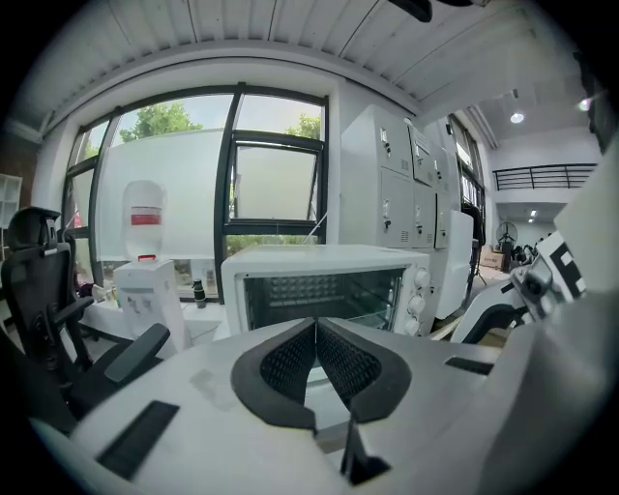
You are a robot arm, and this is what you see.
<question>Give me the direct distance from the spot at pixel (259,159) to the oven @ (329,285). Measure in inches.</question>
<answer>Roughly 52.3 inches.</answer>
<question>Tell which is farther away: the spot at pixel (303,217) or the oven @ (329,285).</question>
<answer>The spot at pixel (303,217) sits farther back.</answer>
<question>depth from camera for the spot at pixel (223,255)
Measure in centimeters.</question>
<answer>Around 109.5 centimeters.</answer>
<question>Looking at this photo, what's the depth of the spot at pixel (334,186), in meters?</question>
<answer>About 1.176 meters from the camera.</answer>
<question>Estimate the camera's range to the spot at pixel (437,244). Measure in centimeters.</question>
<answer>Its depth is about 90.3 centimeters.</answer>
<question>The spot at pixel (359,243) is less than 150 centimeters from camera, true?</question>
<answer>yes</answer>
